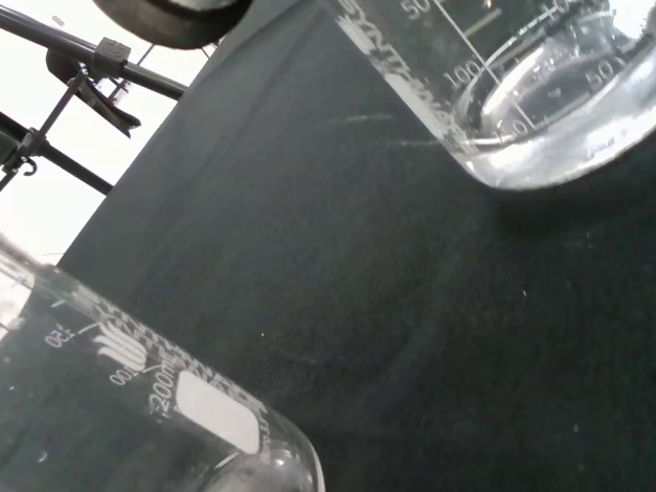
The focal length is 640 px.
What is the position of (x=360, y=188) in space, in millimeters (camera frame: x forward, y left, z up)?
(223, -11, 20)

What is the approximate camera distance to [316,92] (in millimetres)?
333

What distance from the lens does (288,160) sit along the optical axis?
0.297 m

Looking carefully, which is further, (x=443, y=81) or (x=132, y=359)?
(x=443, y=81)

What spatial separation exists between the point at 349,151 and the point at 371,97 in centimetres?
3.4

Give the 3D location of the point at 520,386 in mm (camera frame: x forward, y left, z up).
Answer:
(120, -36, -26)

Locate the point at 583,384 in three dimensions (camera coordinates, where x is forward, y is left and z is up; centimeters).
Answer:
(11.1, -4.4, -2.4)

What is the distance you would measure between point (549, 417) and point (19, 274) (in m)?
0.093

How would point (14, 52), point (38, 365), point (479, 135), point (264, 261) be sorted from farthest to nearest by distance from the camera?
1. point (14, 52)
2. point (264, 261)
3. point (479, 135)
4. point (38, 365)

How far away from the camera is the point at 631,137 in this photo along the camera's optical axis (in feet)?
0.463

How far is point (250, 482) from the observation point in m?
0.120

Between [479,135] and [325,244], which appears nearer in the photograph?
[479,135]

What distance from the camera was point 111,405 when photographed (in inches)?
4.27

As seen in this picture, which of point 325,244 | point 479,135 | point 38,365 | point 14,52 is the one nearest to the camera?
point 38,365

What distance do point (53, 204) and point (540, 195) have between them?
2.345 meters

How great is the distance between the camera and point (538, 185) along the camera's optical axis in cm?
15.4

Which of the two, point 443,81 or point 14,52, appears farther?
point 14,52

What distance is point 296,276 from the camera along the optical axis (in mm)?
216

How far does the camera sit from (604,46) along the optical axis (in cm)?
13.8

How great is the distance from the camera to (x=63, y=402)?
10.5cm

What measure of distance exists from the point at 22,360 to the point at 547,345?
0.092m

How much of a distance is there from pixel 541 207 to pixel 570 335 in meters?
0.039

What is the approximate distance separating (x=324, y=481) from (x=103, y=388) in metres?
0.058
